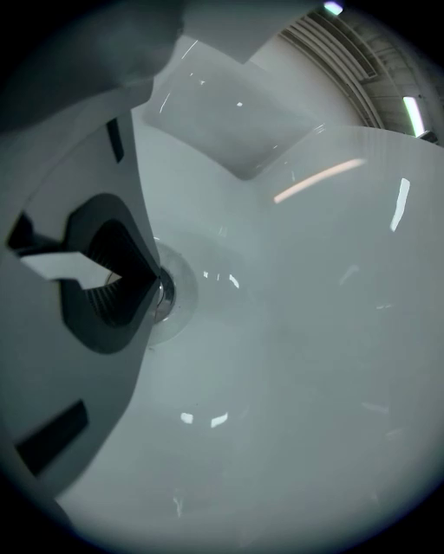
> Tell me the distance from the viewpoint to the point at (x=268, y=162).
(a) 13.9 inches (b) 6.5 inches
(a) 13.9 inches
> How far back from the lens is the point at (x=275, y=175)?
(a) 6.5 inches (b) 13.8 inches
(b) 13.8 inches
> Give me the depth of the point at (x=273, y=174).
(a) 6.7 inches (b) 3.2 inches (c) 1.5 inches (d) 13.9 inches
(d) 13.9 inches
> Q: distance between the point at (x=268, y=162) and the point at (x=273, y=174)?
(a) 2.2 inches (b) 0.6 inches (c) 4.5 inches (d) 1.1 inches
(a) 2.2 inches
